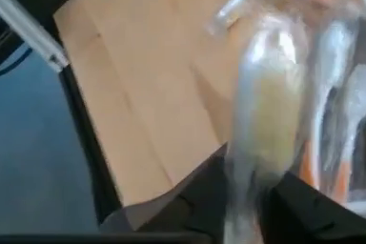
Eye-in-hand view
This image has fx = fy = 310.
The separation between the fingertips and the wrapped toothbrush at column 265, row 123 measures 2.9 cm.
